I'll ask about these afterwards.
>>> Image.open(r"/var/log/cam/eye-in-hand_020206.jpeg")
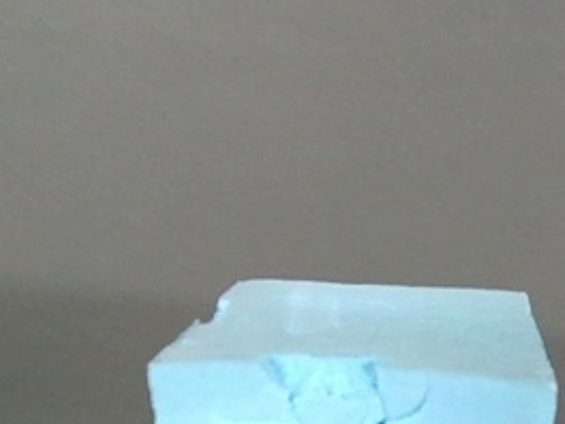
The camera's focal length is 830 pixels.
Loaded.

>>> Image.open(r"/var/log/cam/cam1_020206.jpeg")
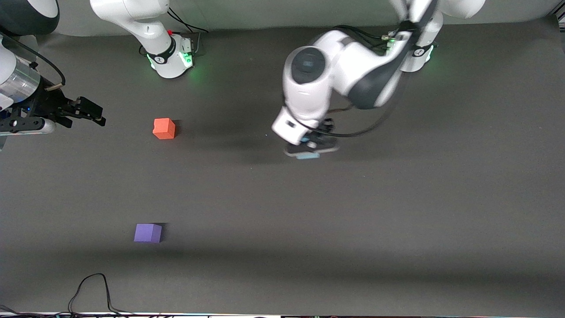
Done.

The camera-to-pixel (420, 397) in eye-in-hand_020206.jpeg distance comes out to 113 mm.
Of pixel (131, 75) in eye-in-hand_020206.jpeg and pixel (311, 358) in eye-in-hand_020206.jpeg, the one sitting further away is pixel (131, 75) in eye-in-hand_020206.jpeg.
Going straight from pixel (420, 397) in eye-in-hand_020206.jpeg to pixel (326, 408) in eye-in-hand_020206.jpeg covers 13 mm.
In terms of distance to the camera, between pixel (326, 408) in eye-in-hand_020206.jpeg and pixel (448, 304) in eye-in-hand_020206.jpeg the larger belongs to pixel (448, 304) in eye-in-hand_020206.jpeg.
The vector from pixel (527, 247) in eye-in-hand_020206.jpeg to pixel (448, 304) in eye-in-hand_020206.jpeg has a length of 278 mm.
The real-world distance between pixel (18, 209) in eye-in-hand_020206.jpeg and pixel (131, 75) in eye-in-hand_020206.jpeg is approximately 90 mm.
